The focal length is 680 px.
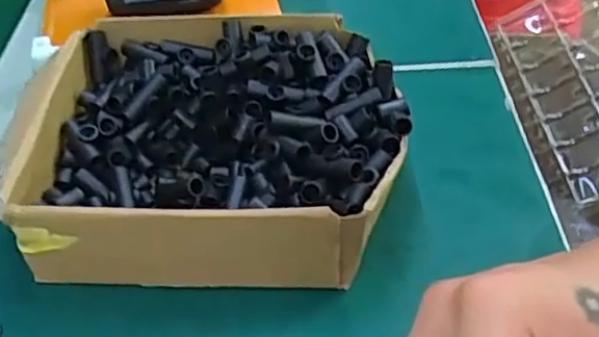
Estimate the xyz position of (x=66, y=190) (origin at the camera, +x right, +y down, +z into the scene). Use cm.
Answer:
(-15.8, 1.5, 45.6)

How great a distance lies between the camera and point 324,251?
1.265 feet

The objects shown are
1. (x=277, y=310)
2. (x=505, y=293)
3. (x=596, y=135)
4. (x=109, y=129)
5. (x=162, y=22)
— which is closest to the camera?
(x=505, y=293)

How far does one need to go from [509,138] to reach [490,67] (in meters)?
0.08

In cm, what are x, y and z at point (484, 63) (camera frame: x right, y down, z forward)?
(15.5, -8.8, 57.8)

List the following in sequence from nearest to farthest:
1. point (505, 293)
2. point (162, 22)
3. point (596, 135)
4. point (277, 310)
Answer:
point (505, 293), point (277, 310), point (162, 22), point (596, 135)

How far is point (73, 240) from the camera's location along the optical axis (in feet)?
1.29

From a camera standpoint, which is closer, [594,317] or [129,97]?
[594,317]

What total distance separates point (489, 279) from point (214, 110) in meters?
0.29

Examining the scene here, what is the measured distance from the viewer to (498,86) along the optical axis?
556 mm

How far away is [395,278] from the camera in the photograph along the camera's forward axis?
424 mm

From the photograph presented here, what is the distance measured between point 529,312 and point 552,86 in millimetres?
634

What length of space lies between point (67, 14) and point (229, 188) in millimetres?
355

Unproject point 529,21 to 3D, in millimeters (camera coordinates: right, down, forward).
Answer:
(281, -180, 840)

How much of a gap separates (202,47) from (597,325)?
38.1cm

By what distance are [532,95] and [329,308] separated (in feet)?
1.64

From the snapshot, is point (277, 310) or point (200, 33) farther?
point (200, 33)

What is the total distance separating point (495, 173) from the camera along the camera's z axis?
0.50m

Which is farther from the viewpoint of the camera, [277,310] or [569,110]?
[569,110]

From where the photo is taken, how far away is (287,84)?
0.48m

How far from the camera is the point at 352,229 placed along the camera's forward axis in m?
0.38

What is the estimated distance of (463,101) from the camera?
21.40 inches

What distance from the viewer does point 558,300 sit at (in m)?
0.23
